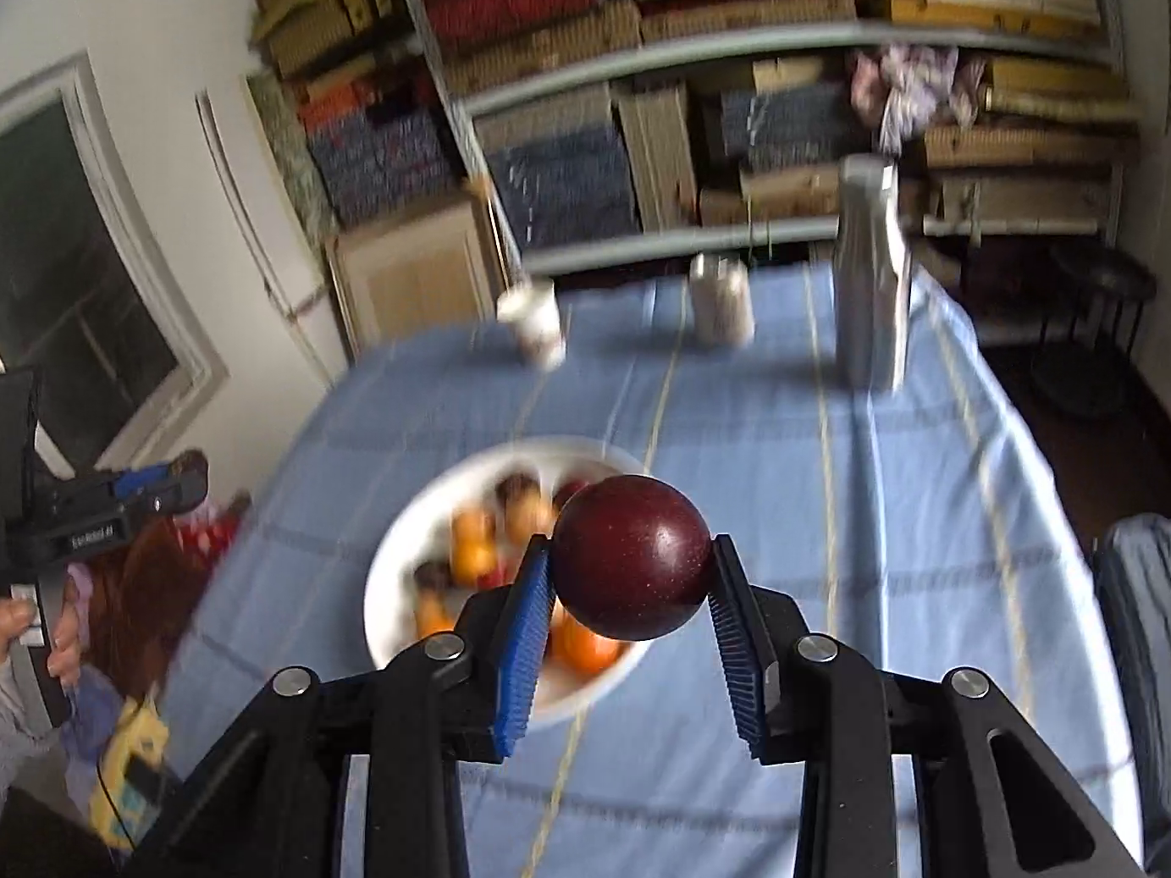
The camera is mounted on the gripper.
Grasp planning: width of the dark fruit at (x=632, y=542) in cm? Approximately 3.5 cm
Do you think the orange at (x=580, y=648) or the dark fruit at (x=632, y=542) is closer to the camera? The dark fruit
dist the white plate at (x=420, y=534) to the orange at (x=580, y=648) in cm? Approximately 21.3 cm
